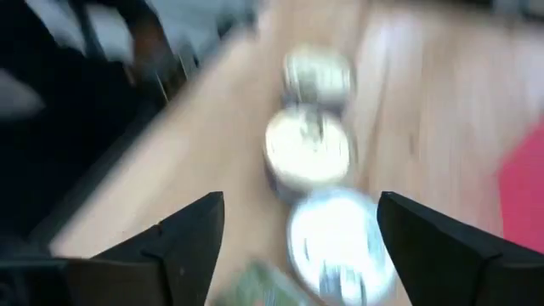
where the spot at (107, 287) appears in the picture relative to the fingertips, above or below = below
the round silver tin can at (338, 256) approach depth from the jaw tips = 6 centimeters
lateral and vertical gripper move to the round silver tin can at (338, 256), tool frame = right 4 centimeters; down 8 centimeters
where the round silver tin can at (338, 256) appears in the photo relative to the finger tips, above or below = below
